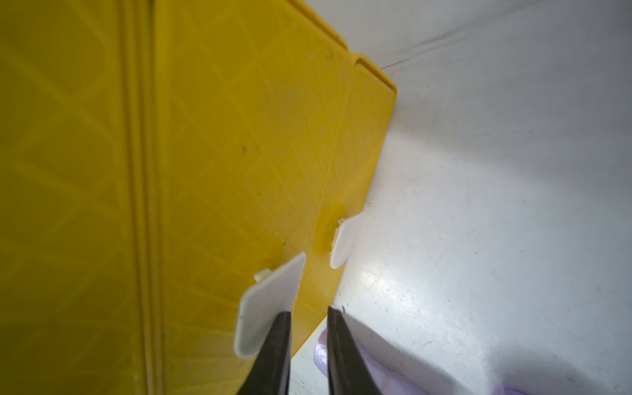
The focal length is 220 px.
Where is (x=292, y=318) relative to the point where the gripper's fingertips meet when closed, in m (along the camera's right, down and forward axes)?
(-0.011, 0.023, 0.050)

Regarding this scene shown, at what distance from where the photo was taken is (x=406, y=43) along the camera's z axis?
0.476 feet

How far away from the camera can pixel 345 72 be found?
8.9 cm

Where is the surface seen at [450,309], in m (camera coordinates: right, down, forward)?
(0.098, 0.073, 0.153)

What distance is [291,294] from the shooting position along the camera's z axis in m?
0.098

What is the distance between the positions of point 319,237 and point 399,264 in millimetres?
79

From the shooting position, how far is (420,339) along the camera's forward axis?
169mm

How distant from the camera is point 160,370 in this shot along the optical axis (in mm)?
69

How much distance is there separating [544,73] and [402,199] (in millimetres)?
93

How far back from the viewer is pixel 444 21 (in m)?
0.132

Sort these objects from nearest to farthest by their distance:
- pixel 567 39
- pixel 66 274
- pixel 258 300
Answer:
pixel 66 274 → pixel 258 300 → pixel 567 39

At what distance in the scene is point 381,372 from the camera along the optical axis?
179 mm

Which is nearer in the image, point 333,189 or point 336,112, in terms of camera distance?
point 336,112

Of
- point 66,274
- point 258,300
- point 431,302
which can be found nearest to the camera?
point 66,274

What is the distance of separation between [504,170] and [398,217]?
0.216 ft

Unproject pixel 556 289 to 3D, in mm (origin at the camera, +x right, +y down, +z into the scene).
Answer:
(136, 47, 121)

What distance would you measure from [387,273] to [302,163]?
0.423 feet

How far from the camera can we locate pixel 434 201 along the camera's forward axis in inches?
5.87

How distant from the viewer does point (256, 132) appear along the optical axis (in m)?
0.065

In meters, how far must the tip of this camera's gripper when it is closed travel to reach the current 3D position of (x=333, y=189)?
0.062

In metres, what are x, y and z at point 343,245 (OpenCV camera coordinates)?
(0.025, 0.032, 0.160)

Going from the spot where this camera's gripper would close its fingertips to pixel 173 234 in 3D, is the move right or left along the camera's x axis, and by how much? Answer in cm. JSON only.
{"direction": "left", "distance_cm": 3.5}

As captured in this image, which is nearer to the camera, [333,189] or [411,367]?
[333,189]

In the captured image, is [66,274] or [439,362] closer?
[66,274]

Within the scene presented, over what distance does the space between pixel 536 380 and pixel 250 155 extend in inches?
7.96

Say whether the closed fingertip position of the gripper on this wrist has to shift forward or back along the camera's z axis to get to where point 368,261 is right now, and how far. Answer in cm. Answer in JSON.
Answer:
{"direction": "forward", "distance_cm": 8.9}

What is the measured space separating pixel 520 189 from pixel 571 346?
0.084 meters
